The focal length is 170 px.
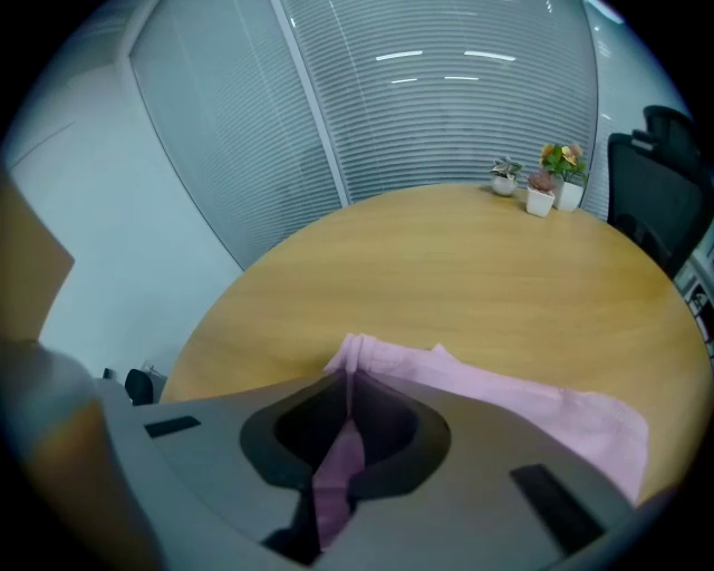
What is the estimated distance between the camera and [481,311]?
0.127 meters

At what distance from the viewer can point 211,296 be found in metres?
1.146

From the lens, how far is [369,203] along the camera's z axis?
36.5 centimetres

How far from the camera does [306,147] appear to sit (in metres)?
0.548

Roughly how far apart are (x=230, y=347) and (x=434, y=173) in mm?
763

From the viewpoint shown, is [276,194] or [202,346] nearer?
[202,346]

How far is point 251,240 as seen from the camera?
1.018 meters

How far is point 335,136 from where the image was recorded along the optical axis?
0.511m

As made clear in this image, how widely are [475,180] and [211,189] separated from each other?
4.484 ft

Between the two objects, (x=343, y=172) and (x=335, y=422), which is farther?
(x=343, y=172)

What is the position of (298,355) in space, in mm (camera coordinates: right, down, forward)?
(-50, 60, 141)

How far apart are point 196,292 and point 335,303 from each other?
1.468 metres

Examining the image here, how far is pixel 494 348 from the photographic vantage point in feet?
0.338

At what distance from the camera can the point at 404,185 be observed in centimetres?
59.7

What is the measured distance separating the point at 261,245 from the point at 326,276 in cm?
104.9

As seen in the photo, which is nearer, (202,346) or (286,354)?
(286,354)

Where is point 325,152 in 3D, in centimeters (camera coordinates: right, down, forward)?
(-11.0, -52.1, 53.8)

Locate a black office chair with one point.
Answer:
[661, 167]
